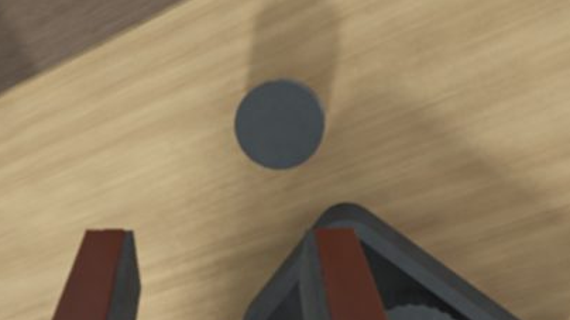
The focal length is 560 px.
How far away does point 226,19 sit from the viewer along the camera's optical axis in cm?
21.4

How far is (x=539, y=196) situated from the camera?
21.6 cm

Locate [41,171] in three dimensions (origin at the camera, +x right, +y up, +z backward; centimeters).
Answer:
(-10.8, -0.5, -23.6)

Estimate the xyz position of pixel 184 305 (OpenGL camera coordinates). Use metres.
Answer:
(-0.044, -0.064, -0.241)

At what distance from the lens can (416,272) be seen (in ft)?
0.66

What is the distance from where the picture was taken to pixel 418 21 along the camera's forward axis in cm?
20.7

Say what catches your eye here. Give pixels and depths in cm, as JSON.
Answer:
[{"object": "cap", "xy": [280, 123], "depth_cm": 20.4}]

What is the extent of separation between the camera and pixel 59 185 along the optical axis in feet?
0.77

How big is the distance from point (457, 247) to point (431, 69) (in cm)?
6.9

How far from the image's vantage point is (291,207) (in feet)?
0.74

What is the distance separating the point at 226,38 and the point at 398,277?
115 millimetres

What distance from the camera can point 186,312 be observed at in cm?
24.2

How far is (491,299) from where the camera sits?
225 millimetres
